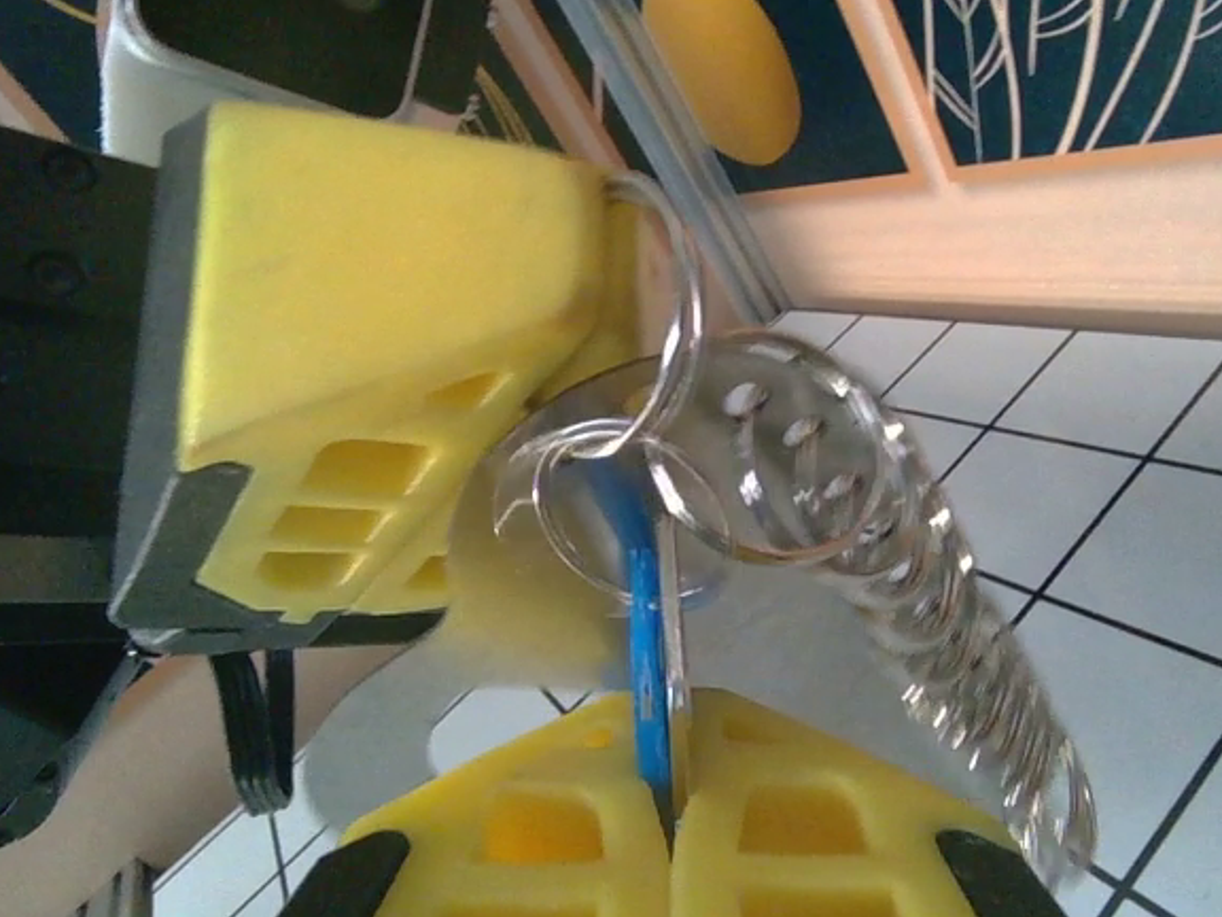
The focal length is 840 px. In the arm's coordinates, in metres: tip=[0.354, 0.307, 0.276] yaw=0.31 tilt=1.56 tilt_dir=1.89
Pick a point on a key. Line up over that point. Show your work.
Key: at (652, 656)
Spot straight below the gripper: (669, 742)
Gap right in the picture ~ 0.009 m, after correcting for the viewing angle (in raw pixels, the point is left of the landing spot)
Gap up in the picture ~ -0.009 m, after correcting for the viewing angle (in raw pixels, the point is above the landing spot)
Picture right, in the arm's axes = (cos(yaw), sin(yaw)) = (cos(0.31), sin(0.31)) = (0.952, 0.305)
Picture up, in the arm's axes = (-sin(yaw), cos(yaw)) = (-0.305, 0.952)
Move = gap right * picture right + gap up * picture up = 0.009 * (0.952, 0.305) + (-0.009) * (-0.305, 0.952) = (0.011, -0.006) m
New position = tip + move = (0.354, 0.307) + (0.011, -0.006) = (0.365, 0.301) m
Distance to move = sqrt(0.011**2 + (-0.006)**2) = 0.013 m
Lined up already (within 0.02 m)? 0.013 < 0.02, so yes
